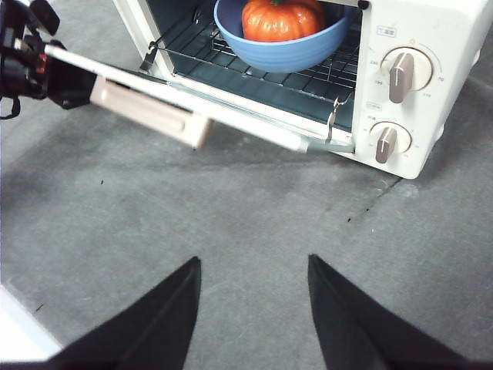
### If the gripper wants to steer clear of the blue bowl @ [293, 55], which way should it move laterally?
left

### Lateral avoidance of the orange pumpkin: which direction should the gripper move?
left

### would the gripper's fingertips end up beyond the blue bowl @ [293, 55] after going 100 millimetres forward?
No

